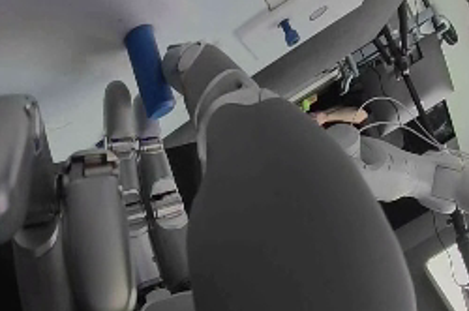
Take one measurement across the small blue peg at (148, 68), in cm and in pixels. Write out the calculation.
Physical size ≈ 4.2 cm
Opposite edges: (136, 27), (163, 114)
Size in pixels = sqrt((163 - 136)^2 + (114 - 27)^2) = 91 px
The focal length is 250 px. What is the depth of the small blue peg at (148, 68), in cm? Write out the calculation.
Depth = focal length * physical size / size in pixels = 250 * 4.2 / 91 = 11.5 cm
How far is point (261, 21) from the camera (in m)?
0.202
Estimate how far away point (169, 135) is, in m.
0.458
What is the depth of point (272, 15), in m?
0.198
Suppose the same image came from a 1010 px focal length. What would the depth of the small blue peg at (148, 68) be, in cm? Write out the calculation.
Depth = focal length * physical size / size in pixels = 1010 * 4.2 / 91 = 46.6 cm
